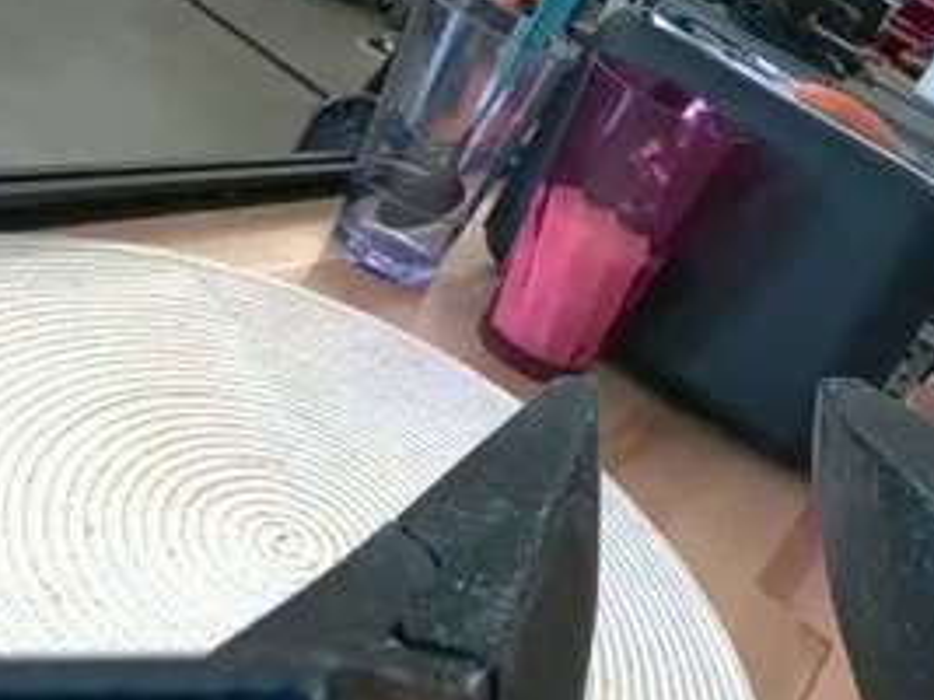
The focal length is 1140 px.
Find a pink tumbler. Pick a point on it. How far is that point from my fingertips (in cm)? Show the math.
Where the fingertips would meet: pixel (713, 426), depth ≈ 11.0 cm
Pink tumbler: pixel (648, 145), depth ≈ 56.9 cm
Forward = object depth - fingertip depth = 56.9 - 11.0 = 45.9 cm
Right of the fingertips ≈ 1.0 cm
Down from the fingertips ≈ -6.0 cm
Distance = √(forward² + right² + down²) = √(45.9² + 1.0² + (-6.0)²) = 46.3 cm
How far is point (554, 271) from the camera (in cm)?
57.3
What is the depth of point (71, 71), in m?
2.71
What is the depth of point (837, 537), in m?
0.10
